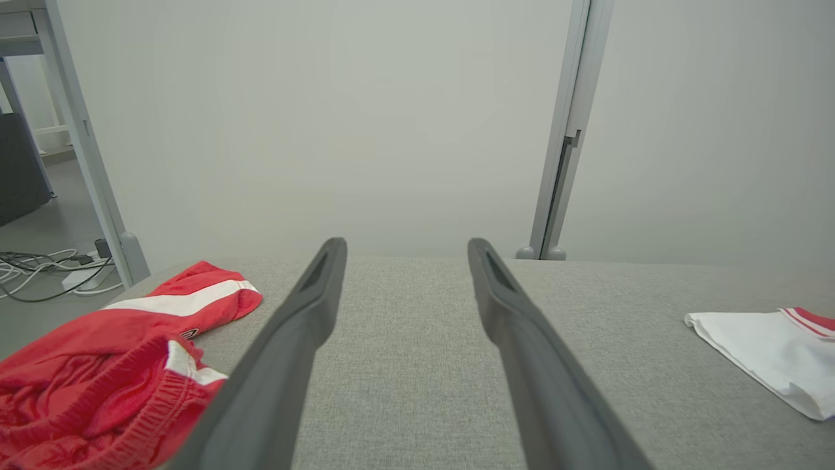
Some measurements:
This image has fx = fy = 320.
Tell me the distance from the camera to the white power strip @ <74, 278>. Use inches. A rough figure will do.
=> The distance between the lens and the white power strip @ <74, 278> is 38 inches.
